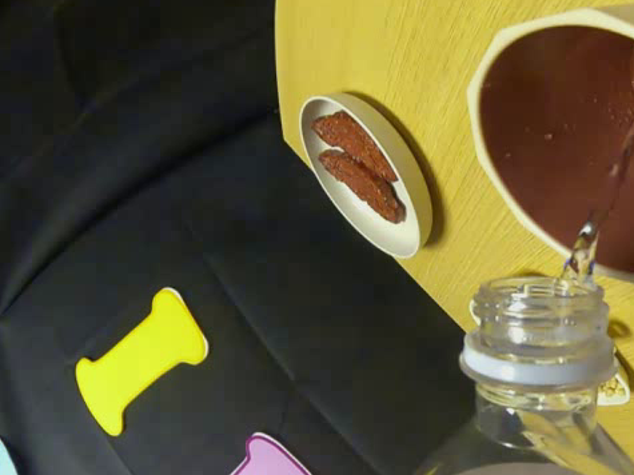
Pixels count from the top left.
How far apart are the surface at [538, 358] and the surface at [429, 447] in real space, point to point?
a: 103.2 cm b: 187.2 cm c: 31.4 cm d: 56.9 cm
d: 56.9 cm
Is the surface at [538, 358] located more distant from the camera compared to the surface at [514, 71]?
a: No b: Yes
a: No
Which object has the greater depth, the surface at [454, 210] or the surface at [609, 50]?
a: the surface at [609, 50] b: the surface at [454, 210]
b: the surface at [454, 210]
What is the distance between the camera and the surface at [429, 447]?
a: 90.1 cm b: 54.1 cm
b: 54.1 cm
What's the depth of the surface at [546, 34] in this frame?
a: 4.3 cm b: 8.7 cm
b: 8.7 cm
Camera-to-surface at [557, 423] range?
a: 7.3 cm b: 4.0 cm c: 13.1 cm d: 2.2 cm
a: 7.3 cm
